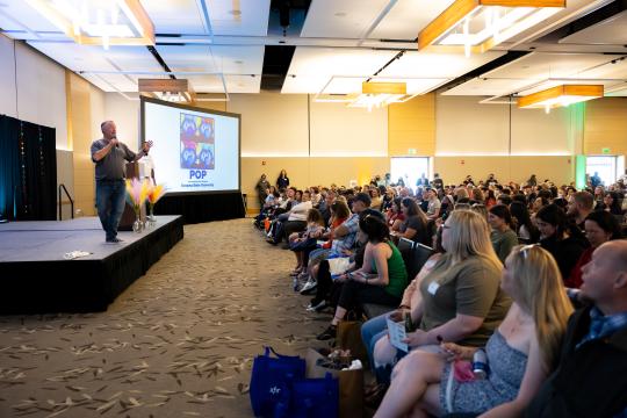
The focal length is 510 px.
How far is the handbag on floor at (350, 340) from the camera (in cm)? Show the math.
Endpoints: (355, 320), (364, 364)
True size ≈ 29.8 cm
Apparent size = √((364 - 355)² + (364 - 320)²) = 45 px
Depth = focal length × true size / apparent size = 510 × 29.8 / 45 = 337.7 cm
